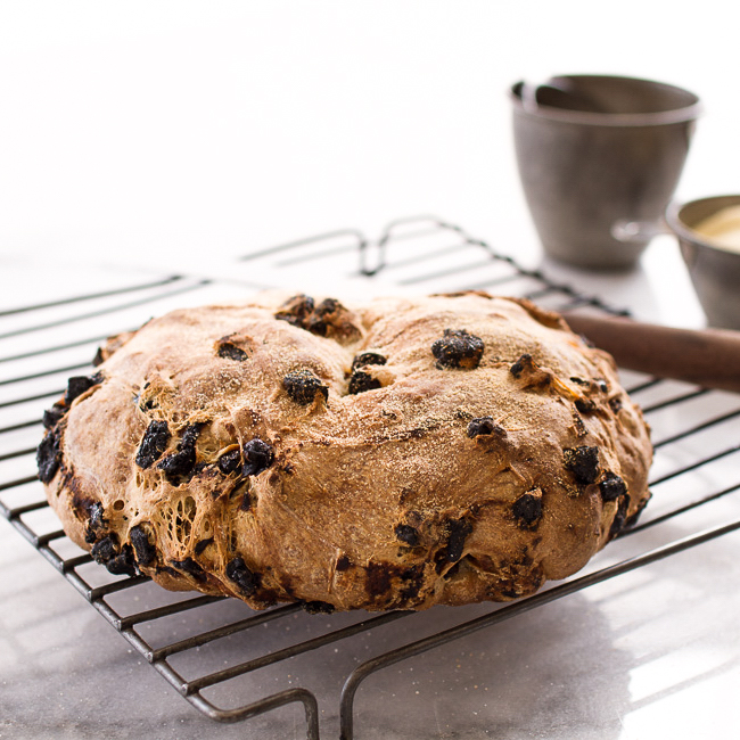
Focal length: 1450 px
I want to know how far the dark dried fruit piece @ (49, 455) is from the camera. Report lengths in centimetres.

54.7

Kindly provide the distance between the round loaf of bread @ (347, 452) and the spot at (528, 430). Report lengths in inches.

2.6

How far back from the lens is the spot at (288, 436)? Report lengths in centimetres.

50.5

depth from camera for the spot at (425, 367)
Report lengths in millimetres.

534

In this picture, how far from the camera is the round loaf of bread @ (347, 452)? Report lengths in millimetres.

501

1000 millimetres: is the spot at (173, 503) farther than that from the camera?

no

